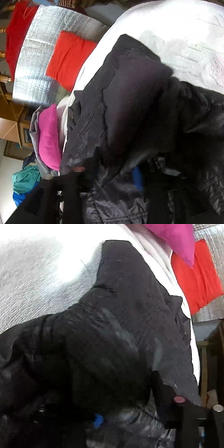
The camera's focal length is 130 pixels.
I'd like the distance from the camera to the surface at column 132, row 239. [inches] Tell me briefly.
9.3 inches, roughly.
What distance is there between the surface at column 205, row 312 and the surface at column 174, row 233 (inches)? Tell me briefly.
Estimated: 31.2 inches.
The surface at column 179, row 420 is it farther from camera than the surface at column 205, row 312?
no
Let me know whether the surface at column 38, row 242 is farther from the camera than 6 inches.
no
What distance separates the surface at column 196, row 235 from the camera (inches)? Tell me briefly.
It's roughly 20.2 inches from the lens.
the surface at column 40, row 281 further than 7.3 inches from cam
no
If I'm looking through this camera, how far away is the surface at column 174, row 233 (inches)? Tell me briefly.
Maybe 8.9 inches.
